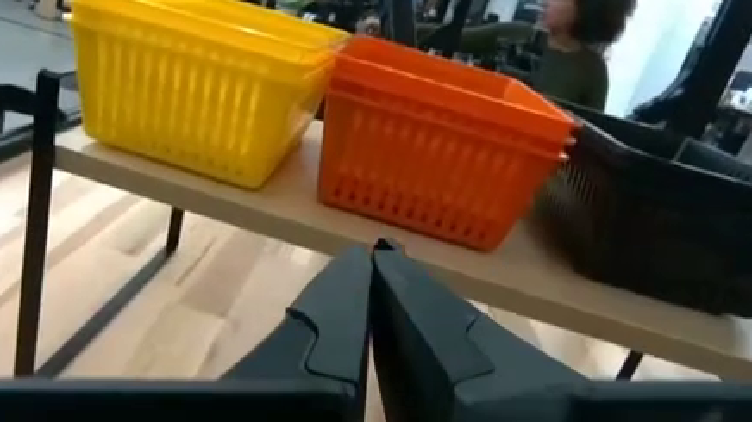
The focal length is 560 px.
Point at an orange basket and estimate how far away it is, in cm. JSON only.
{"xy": [447, 140], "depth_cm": 24.7}
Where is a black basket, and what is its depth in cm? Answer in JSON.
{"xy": [680, 226], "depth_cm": 25.6}
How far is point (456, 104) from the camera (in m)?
0.24
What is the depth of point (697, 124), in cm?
69.9
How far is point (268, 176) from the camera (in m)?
0.29
